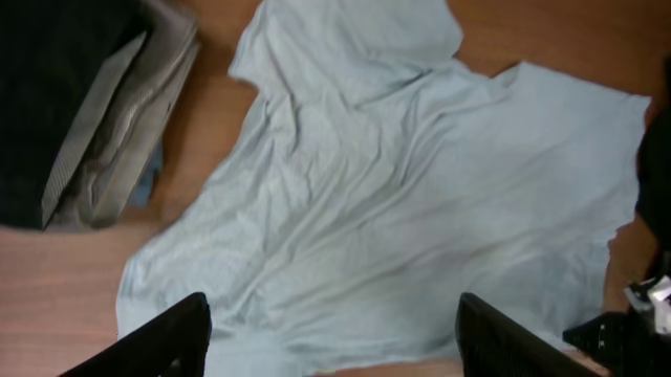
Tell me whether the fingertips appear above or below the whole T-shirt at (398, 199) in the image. Below
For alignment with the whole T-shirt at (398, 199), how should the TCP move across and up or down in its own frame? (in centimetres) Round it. Right by 8 centimeters, then down by 12 centimeters
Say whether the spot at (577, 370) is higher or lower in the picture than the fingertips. Lower
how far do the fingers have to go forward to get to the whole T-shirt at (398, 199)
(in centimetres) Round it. Approx. 30 centimeters
